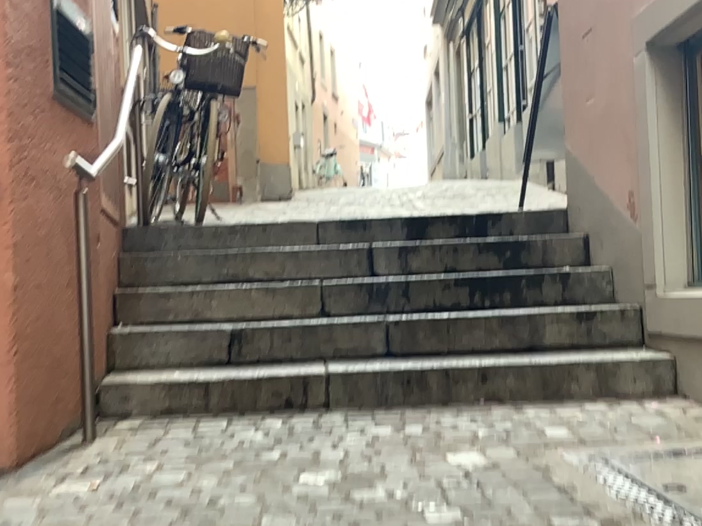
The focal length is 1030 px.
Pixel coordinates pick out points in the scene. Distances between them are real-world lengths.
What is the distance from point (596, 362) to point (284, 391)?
3.71ft

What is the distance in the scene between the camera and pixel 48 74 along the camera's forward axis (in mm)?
3227

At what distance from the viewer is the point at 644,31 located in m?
3.73

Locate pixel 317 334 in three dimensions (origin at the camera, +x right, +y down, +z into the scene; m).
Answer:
(-0.14, 0.29, 4.16)

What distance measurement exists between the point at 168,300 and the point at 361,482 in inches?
83.2

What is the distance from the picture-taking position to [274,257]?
4.73 metres

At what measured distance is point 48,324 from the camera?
308cm

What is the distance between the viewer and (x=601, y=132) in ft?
14.6

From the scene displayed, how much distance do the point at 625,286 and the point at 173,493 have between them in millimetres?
2378

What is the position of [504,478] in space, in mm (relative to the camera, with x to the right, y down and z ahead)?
(373, 522, 2513)

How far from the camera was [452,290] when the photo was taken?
4528 millimetres

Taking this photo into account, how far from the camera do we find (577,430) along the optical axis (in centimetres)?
312

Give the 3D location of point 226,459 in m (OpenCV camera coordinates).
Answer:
(-0.35, 0.54, 2.83)

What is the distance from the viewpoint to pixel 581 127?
15.4 ft

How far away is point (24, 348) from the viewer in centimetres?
291

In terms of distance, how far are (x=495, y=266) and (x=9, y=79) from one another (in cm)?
249
